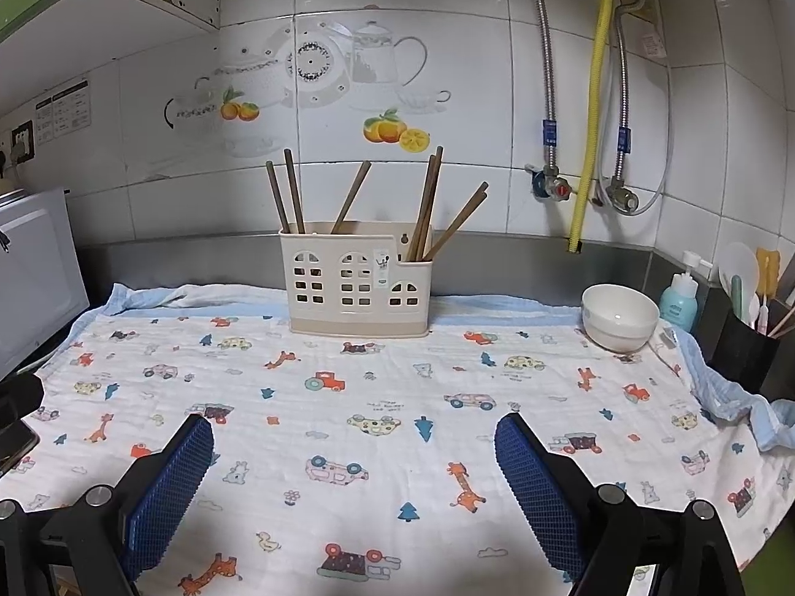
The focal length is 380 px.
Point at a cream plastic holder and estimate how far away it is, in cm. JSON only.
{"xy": [350, 281], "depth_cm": 47.9}
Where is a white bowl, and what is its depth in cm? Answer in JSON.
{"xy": [622, 306], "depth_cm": 47.7}
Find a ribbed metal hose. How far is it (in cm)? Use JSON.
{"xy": [551, 90], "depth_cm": 42.4}
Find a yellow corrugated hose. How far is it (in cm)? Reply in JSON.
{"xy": [582, 198], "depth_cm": 51.0}
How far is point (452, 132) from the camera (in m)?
0.510
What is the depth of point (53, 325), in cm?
51.1
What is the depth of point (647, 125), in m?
0.441
